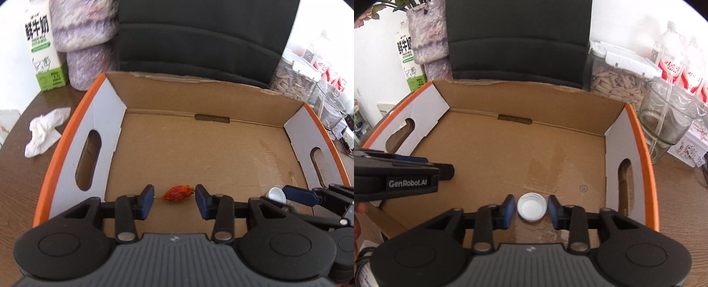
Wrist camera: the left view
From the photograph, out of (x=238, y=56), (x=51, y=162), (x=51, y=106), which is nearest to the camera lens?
(x=51, y=162)

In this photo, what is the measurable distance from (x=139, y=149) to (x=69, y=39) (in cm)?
21.3

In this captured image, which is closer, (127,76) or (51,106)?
(127,76)

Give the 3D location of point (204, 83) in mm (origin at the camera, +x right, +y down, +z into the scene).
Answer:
(39, -86, 208)

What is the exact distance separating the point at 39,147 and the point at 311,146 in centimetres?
41.9

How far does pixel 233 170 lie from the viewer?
20.5cm

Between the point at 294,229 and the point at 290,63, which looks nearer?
the point at 294,229

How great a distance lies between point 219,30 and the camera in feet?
0.613

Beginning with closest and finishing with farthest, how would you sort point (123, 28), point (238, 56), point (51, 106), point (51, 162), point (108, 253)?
point (108, 253) → point (51, 162) → point (123, 28) → point (238, 56) → point (51, 106)

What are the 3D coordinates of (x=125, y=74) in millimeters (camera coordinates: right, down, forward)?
(-65, -96, 193)

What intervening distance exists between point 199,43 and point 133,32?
10.0 cm

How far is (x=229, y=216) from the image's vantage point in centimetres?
7.4

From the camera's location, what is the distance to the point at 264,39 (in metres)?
0.179

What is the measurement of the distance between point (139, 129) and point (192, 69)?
4.94 inches

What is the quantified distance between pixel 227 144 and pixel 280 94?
123 millimetres

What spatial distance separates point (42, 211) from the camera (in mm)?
81

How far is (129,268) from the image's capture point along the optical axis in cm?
4.1

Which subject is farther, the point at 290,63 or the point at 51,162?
the point at 290,63

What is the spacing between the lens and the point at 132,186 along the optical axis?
17.8 centimetres

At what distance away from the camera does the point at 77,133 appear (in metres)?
0.135

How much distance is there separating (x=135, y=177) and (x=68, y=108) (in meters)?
0.151

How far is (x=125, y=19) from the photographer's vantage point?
0.576 feet

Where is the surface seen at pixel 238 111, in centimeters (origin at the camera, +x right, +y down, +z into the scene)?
(10.2, -5.9, 24.7)
